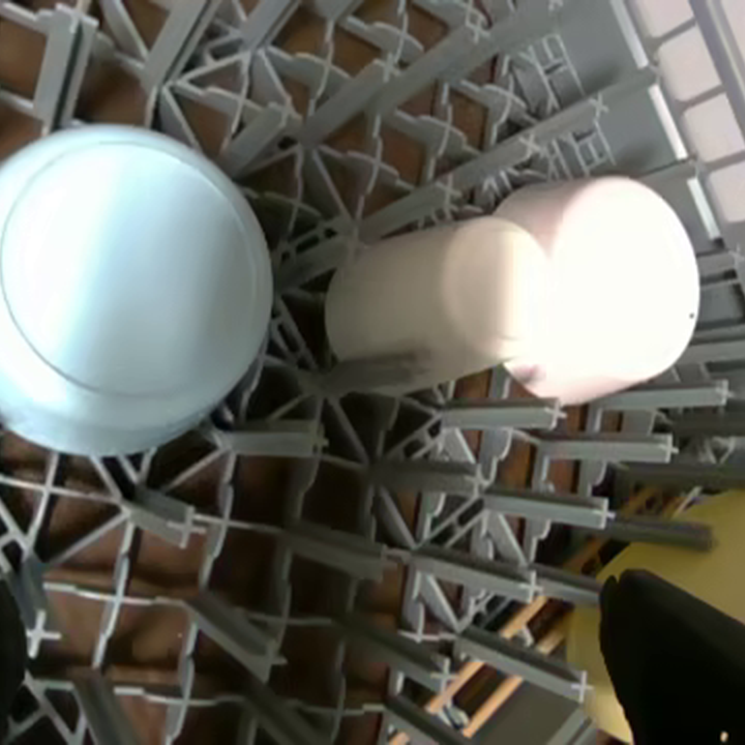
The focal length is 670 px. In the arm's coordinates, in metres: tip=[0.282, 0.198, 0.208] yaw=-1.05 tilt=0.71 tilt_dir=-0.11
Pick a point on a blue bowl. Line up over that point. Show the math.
Blue bowl: pixel (100, 288)
Where the gripper would land: (74, 498)
Offset right in the image: about -0.007 m, ignoring height (the point only appears right of the landing spot because of the viewpoint)
Offset up in the image: about 0.070 m
Image right, in the arm's axes = (cos(yaw), sin(yaw)) = (cos(-1.05), sin(-1.05)) = (0.498, -0.867)
Image up, in the arm's axes = (-sin(yaw), cos(yaw)) = (0.867, 0.498)
Move = offset right * image right + offset up * image up = -0.007 * (0.498, -0.867) + 0.070 * (0.867, 0.498) = (0.057, 0.041) m
Goal = tip + move = (0.282, 0.198) + (0.057, 0.041) = (0.339, 0.239) m
Distance to move = sqrt(0.057^2 + 0.041^2) = 0.070 m
Lined up already (within 0.02 m)? 0.070 >= 0.02, so no
